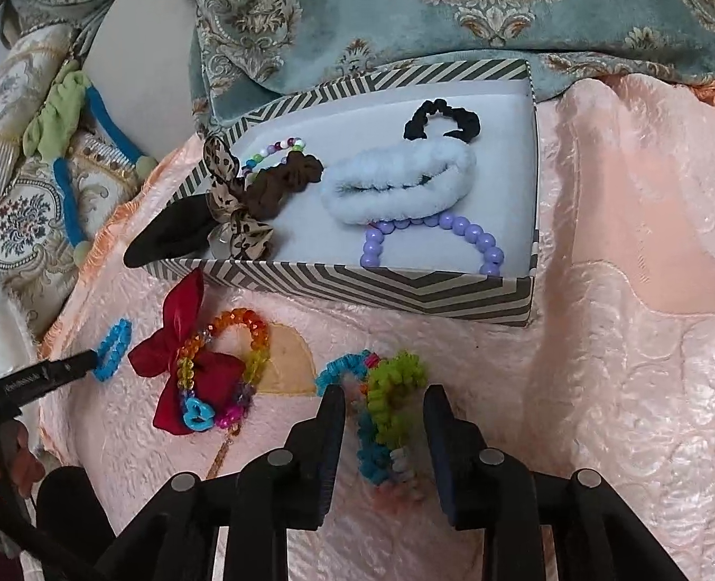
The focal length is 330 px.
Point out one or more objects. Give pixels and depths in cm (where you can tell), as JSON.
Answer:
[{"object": "white scrunchie", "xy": [402, 188], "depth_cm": 15.7}, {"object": "rainbow bead bracelet", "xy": [239, 340]}, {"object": "striped box", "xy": [366, 288], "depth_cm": 13.9}, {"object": "purple bead bracelet", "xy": [429, 241]}, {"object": "black scrunchie", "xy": [442, 119], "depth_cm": 23.0}, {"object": "multicoloured fuzzy bracelet", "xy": [387, 408]}]

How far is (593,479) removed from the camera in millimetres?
55

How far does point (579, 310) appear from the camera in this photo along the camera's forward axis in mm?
96

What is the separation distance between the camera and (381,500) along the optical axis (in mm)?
101

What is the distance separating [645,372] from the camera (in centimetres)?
8.1

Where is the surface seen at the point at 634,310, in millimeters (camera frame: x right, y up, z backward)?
(109, -6, -94)

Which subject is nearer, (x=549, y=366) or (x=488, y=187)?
(x=549, y=366)

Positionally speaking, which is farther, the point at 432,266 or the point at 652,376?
the point at 432,266

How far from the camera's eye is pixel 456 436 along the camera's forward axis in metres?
0.083

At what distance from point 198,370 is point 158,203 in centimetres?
38.8

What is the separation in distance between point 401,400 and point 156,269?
23.5cm

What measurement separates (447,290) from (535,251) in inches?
1.41

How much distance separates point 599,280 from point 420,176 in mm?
95

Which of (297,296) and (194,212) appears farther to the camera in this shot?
(194,212)

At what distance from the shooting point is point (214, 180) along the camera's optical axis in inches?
9.99

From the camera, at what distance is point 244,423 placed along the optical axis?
0.480 feet

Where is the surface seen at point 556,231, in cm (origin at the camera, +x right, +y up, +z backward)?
(9.7, 3.1, -13.6)

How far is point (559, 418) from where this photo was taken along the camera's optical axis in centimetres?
8.1
